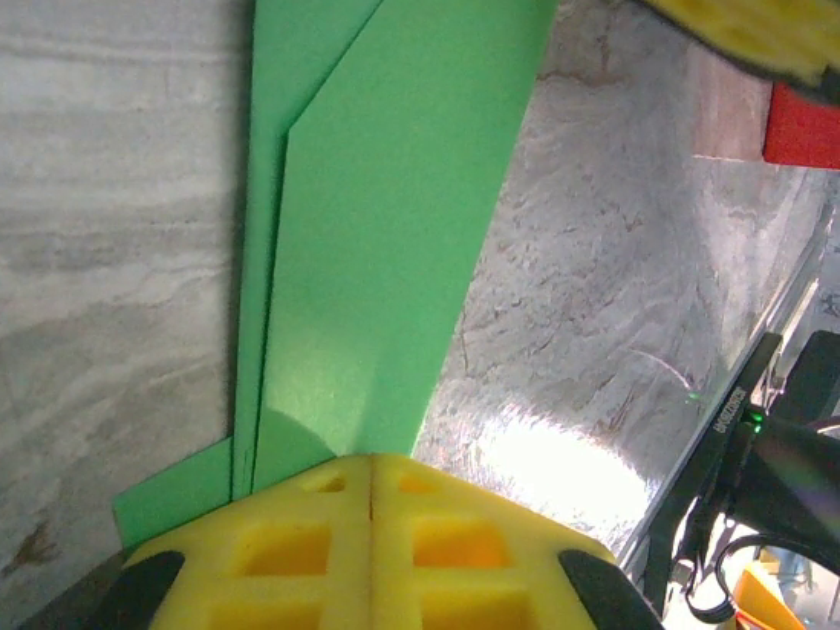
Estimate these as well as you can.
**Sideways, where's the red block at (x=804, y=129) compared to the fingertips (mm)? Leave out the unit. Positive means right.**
178

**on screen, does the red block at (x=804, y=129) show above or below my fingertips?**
above

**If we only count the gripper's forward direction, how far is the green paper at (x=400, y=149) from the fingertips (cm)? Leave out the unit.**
1.4

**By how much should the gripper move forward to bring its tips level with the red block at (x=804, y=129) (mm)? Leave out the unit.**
175

